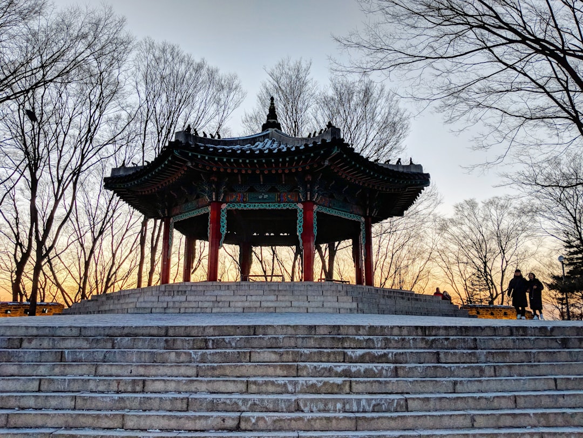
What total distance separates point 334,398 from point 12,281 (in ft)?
72.7

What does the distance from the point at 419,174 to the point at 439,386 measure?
1053 cm

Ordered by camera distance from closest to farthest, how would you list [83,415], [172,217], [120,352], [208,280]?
1. [83,415]
2. [120,352]
3. [208,280]
4. [172,217]

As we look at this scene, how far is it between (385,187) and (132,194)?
9.92 m

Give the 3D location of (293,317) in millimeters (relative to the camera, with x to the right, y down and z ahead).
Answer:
(50, 2032, 7840)

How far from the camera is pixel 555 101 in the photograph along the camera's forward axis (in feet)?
27.3

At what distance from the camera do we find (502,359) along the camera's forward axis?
17.6 ft

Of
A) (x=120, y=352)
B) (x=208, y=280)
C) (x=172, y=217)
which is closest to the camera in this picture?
(x=120, y=352)

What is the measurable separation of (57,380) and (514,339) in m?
6.30

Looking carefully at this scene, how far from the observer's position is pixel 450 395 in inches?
178

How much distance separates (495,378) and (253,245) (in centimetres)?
1488

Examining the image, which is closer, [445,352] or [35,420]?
[35,420]

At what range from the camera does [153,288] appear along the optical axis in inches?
441

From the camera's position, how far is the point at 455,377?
196 inches

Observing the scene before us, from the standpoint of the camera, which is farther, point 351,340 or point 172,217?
point 172,217

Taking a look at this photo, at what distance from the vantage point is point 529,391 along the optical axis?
4.87 metres

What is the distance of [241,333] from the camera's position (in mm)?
5586

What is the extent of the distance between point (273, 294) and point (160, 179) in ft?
21.0

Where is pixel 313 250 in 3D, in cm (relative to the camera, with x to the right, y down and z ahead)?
(75, 105, 1266)

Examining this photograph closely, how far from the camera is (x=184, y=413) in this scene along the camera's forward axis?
418cm

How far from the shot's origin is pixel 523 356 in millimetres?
5426

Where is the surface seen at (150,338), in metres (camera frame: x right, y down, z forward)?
(-2.00, 1.70, 5.41)

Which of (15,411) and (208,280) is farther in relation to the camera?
(208,280)
